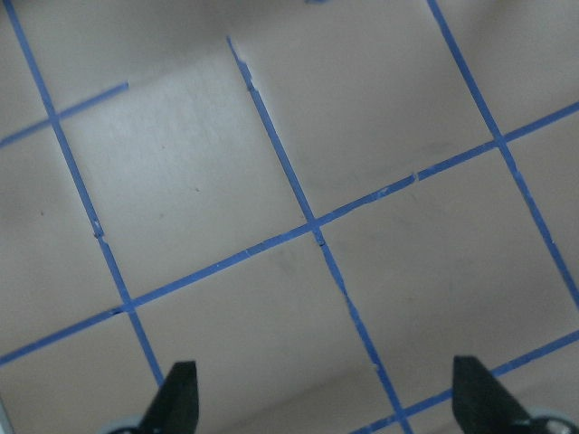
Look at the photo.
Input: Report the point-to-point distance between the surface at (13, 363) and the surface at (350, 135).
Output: About 48.8 centimeters
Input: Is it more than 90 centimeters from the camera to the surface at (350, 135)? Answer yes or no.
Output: No
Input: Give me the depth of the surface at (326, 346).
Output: About 48.6 centimeters
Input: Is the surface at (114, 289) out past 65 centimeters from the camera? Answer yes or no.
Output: No
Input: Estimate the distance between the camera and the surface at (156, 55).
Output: About 51.7 centimeters
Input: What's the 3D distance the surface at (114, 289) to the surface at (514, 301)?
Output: About 46.6 centimeters
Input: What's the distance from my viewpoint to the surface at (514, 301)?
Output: About 47.9 centimeters
